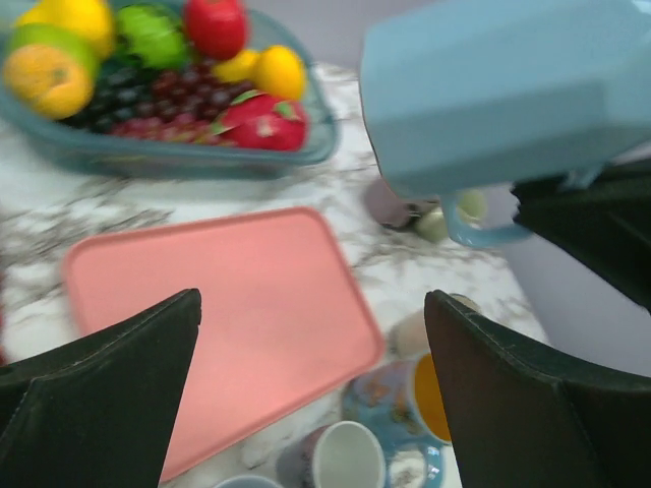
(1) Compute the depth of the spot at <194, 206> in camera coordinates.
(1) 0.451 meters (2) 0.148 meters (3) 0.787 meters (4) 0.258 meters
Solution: 1
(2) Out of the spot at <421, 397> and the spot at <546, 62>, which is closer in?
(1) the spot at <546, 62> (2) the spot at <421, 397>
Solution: 1
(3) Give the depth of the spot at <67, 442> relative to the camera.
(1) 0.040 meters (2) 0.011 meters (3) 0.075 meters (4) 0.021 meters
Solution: 3
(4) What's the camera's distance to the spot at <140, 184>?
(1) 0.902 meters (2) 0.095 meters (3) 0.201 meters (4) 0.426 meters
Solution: 4
